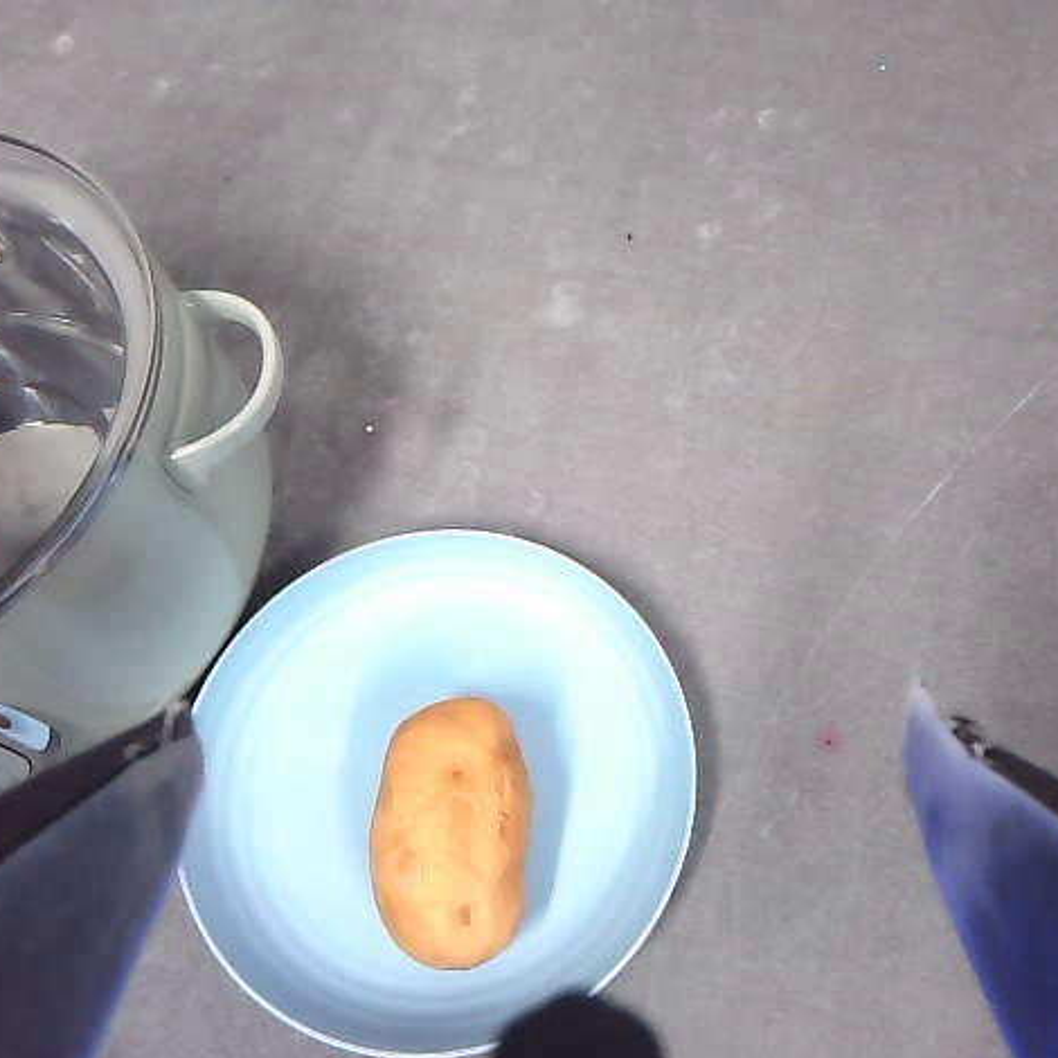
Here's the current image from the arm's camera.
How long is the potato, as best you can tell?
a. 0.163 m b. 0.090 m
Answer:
b
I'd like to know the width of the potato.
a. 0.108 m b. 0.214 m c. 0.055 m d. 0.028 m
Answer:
c
